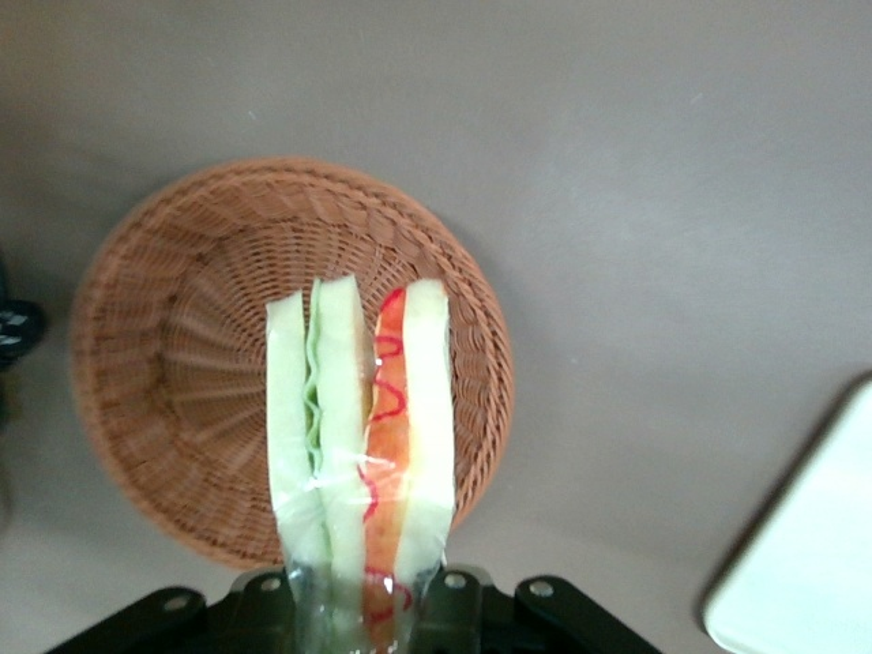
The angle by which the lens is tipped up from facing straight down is 13°.
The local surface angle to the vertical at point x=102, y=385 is 35°.
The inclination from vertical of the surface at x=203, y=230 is 41°.
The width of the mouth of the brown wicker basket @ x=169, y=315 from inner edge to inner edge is 263 millimetres.
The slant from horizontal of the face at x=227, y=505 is 54°.
